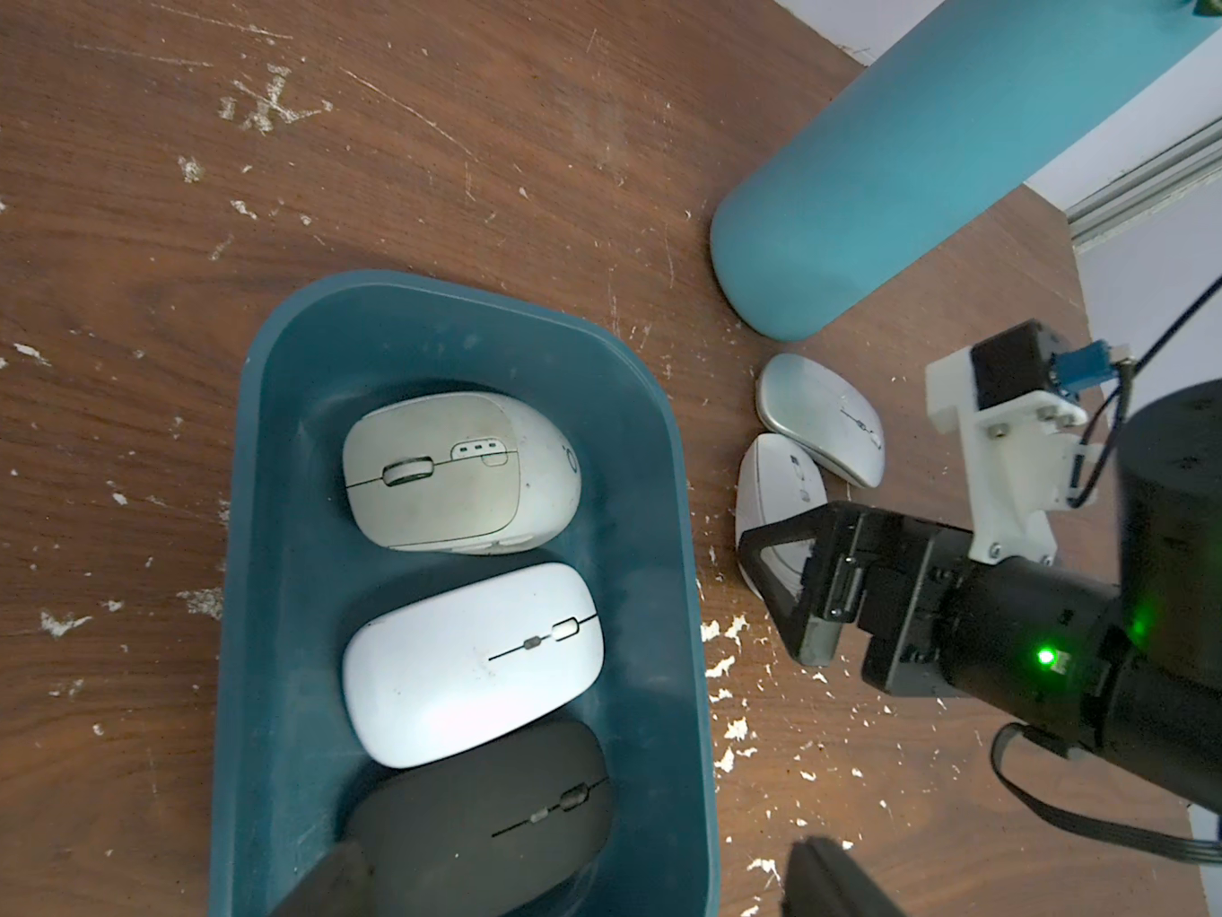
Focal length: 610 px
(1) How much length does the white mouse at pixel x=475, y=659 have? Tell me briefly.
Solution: Around 10.7cm long.
